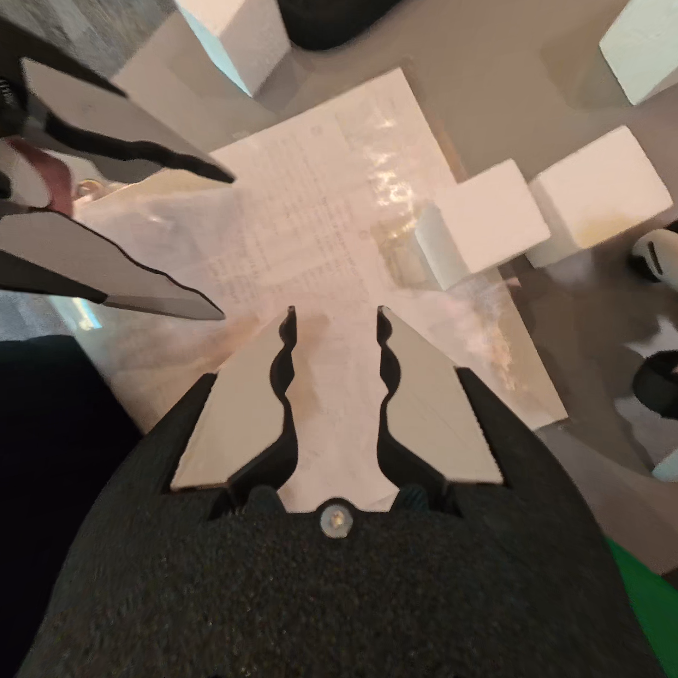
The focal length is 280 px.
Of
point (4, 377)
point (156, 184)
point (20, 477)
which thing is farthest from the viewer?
point (156, 184)

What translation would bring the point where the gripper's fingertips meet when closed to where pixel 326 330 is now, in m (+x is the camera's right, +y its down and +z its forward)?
(-0.010, 0.007, 0.072)

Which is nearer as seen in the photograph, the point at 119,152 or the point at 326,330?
the point at 119,152

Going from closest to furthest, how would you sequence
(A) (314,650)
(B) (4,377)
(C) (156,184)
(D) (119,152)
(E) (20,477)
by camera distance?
(A) (314,650)
(D) (119,152)
(E) (20,477)
(B) (4,377)
(C) (156,184)

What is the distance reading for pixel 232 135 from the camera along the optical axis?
235mm

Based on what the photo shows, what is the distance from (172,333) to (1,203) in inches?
5.15

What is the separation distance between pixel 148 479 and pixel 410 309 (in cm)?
18.9

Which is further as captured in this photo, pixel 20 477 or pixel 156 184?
pixel 156 184

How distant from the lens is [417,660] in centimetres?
3.8

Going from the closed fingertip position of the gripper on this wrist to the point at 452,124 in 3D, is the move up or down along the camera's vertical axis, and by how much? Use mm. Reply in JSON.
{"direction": "up", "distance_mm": 143}

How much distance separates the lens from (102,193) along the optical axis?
25.2cm

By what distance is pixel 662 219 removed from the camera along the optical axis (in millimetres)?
190

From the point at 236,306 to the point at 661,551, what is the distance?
35.3 cm

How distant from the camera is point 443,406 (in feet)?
0.265

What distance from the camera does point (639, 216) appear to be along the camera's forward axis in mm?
149

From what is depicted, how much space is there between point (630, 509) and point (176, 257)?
15.41 inches

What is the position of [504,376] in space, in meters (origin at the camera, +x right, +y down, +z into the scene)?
(0.120, 0.028, 0.207)

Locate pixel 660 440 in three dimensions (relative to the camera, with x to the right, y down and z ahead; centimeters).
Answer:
(21.8, 6.9, 19.3)

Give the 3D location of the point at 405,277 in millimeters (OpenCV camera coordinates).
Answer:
(51, -47, 216)

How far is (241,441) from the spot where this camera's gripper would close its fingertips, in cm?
9.4

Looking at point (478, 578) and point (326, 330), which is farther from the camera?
point (326, 330)

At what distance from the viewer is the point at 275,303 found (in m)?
0.230

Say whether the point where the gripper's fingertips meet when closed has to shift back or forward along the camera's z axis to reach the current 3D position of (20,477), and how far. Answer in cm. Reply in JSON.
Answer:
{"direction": "forward", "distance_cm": 2.4}

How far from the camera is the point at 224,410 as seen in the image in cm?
7.8

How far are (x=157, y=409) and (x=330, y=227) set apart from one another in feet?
0.691

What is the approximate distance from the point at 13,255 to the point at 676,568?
41.3cm

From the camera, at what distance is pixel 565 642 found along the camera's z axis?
3.9 cm
